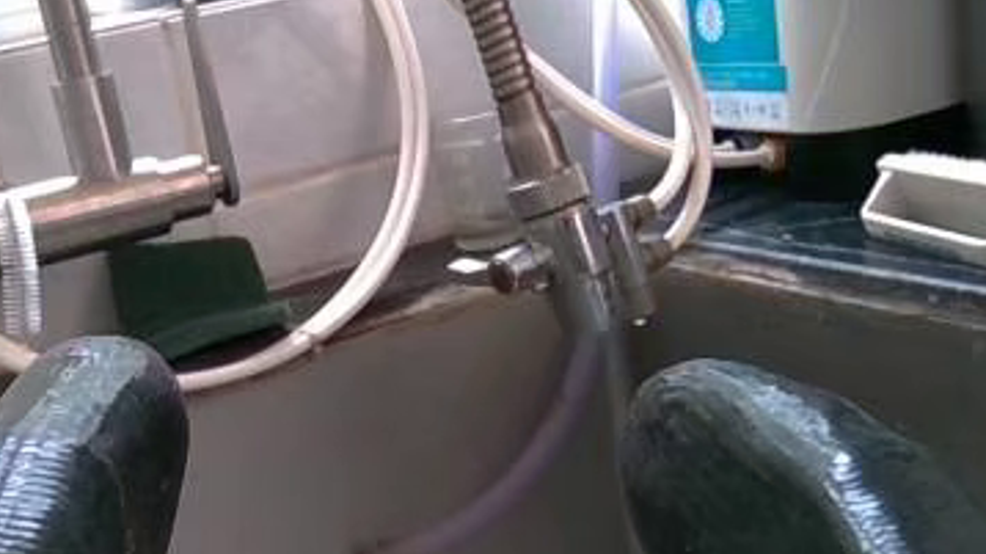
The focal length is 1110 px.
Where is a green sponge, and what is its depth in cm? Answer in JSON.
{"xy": [188, 296], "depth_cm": 44.6}
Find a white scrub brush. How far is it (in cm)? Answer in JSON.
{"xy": [984, 213], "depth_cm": 35.3}
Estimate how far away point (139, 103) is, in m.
0.430
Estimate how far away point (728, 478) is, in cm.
8.3
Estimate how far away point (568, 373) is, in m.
0.481
